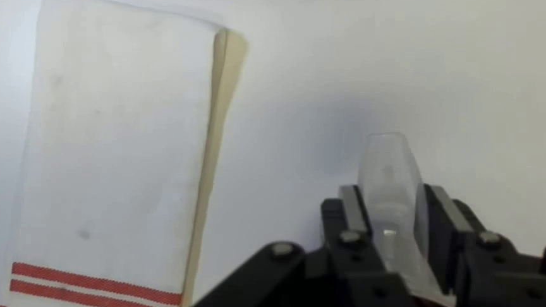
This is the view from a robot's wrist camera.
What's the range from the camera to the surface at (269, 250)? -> ~12.0 centimeters
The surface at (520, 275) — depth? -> ~10.1 centimeters
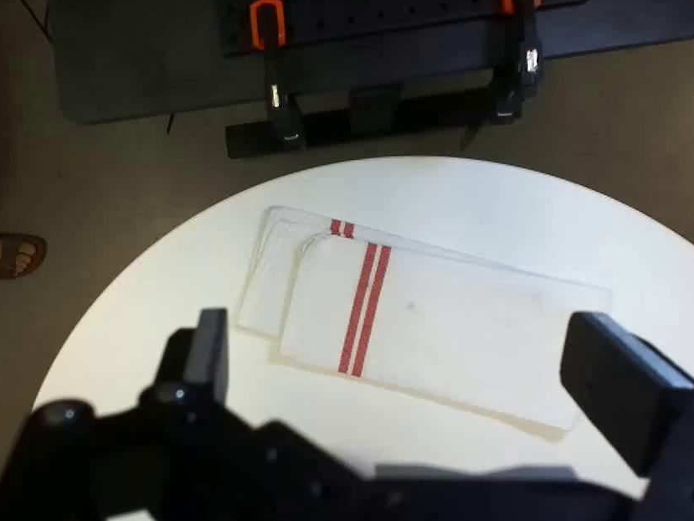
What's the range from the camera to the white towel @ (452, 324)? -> ~65.6 centimeters
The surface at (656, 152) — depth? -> ~153.4 centimeters
